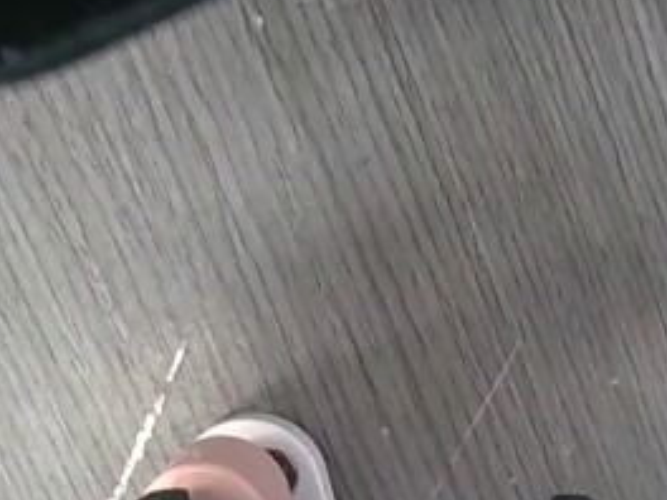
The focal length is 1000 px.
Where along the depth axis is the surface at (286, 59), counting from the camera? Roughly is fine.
It's about 7 inches away.
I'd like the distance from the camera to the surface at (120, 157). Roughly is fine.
Estimated at 7 inches.
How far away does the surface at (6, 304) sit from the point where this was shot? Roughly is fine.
7 inches.
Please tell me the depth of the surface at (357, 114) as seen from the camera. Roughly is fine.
It's roughly 7 inches from the lens.
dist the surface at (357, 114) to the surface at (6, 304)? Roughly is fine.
About 3 inches, straight-line.
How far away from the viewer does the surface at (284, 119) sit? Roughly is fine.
Roughly 7 inches from the viewpoint.
